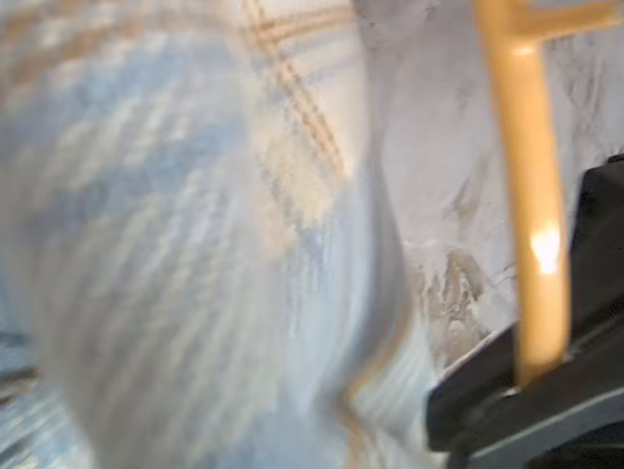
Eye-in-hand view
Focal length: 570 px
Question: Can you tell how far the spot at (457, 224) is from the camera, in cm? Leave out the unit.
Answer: 39.9

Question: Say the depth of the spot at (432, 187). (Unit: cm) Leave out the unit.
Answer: 37.9

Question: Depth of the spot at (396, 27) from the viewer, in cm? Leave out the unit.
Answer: 34.7

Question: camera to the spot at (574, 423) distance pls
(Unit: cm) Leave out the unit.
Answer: 13.8

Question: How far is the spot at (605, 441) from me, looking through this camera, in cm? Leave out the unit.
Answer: 15.8

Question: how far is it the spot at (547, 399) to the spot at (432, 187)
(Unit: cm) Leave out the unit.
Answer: 24.9

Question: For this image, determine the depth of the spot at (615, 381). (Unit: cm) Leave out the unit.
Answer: 13.7

